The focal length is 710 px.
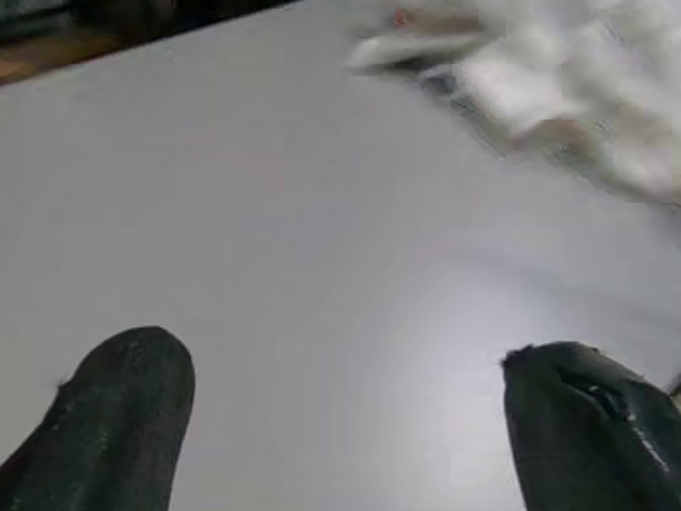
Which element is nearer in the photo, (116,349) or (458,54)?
(116,349)

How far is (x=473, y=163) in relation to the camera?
0.455 m

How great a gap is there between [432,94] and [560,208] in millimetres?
193

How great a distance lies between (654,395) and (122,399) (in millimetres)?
58

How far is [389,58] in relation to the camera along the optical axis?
62.4 centimetres

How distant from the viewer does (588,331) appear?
0.311 metres

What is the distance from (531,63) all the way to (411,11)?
0.428 ft

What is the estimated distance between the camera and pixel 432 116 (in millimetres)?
523

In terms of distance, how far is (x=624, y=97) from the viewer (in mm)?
455

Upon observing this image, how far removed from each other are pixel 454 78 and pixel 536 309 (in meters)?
0.275

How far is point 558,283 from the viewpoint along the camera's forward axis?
34.4 centimetres

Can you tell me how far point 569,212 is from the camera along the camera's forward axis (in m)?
0.399

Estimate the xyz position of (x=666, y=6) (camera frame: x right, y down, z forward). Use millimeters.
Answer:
(210, -161, 478)

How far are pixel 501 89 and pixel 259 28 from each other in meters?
0.375

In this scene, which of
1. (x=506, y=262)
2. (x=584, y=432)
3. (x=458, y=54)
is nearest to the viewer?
(x=584, y=432)

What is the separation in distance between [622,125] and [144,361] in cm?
41.9

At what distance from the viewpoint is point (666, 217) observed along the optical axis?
1.270 feet

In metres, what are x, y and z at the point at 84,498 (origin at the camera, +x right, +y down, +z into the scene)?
(-0.023, 0.022, 0.060)

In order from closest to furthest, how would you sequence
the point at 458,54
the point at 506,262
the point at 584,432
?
1. the point at 584,432
2. the point at 506,262
3. the point at 458,54

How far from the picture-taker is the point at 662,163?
1.344 ft

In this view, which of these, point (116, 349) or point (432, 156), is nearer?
point (116, 349)

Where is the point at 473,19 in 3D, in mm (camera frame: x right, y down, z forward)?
(104, -186, 575)
